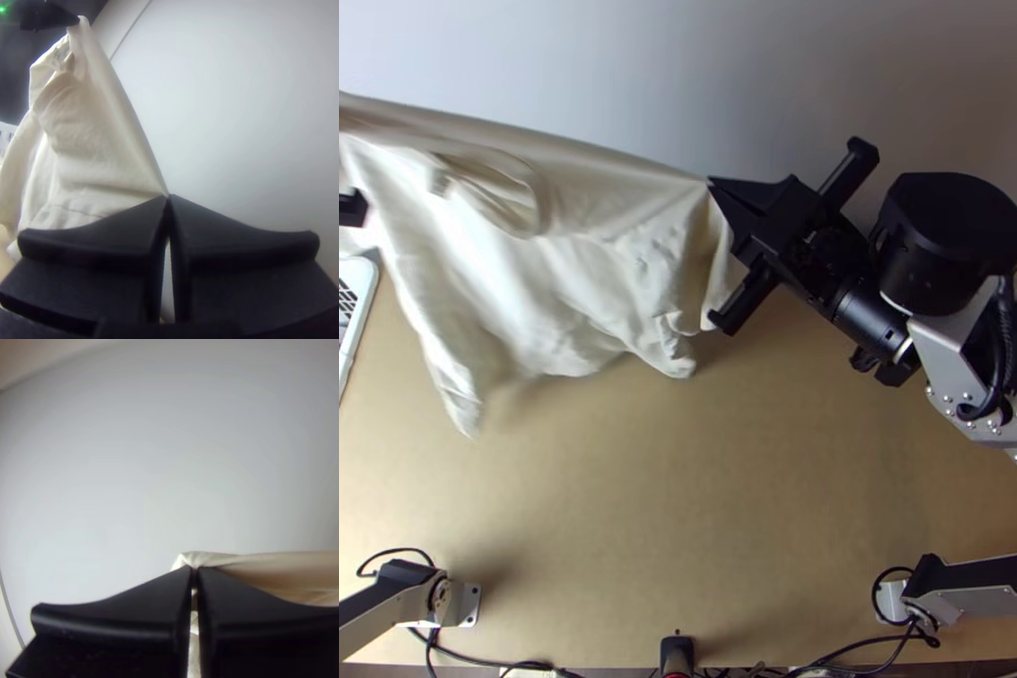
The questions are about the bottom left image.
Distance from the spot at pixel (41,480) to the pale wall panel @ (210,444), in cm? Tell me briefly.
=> Straight-line distance, the pale wall panel @ (210,444) to the spot at pixel (41,480): 52.2 cm.
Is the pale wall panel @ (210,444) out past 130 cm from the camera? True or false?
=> false
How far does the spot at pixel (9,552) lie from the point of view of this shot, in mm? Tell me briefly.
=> Along the camera's viewing axis, the spot at pixel (9,552) is 680 mm out.
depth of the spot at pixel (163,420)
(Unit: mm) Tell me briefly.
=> The spot at pixel (163,420) lies at roughly 621 mm from the camera.
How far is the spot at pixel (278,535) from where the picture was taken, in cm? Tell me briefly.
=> From the viewpoint of this photo, the spot at pixel (278,535) is 56.6 cm away.
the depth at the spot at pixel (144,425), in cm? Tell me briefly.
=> Along the camera's viewing axis, the spot at pixel (144,425) is 62.8 cm out.
